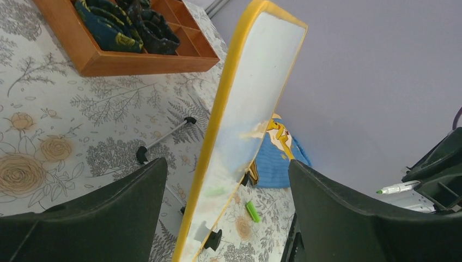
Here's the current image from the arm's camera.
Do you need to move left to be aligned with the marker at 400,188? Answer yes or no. No
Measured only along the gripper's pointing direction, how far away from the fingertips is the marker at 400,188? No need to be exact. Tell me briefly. 4 cm ahead.
